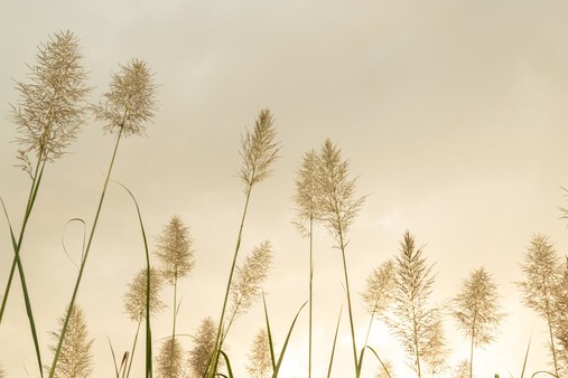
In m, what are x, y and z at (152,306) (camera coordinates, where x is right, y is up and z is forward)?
(-1.92, -1.74, 7.16)

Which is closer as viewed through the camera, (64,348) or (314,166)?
(314,166)

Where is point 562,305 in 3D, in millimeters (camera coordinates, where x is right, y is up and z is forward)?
(3057, -1284, 5111)

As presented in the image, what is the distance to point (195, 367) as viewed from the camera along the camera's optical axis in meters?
7.82

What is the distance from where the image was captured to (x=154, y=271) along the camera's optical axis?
20.3 ft

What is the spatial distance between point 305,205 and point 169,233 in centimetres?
290

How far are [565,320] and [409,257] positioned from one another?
1862 mm

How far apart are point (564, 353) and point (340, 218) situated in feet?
11.6

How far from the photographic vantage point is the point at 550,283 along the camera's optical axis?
243 inches

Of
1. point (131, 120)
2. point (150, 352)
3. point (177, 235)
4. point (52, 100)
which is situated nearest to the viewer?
point (150, 352)

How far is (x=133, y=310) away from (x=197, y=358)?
4.24 ft

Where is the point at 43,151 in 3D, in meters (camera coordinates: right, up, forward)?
(-1.36, 0.21, 2.79)

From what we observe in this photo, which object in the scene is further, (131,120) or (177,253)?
(177,253)

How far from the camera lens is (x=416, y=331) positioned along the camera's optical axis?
498 cm

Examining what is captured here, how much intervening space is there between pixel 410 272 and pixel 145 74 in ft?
10.6

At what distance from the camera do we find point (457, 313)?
6.92 m

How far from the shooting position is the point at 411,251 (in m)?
5.01

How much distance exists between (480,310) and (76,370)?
20.8 ft

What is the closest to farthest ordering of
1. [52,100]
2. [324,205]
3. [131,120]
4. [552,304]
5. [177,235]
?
1. [52,100]
2. [131,120]
3. [324,205]
4. [552,304]
5. [177,235]

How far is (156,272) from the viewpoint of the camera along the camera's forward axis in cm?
641

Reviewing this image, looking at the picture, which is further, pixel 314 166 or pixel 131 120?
pixel 314 166

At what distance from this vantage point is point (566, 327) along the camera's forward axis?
5.03 metres

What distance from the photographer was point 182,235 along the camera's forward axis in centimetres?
677
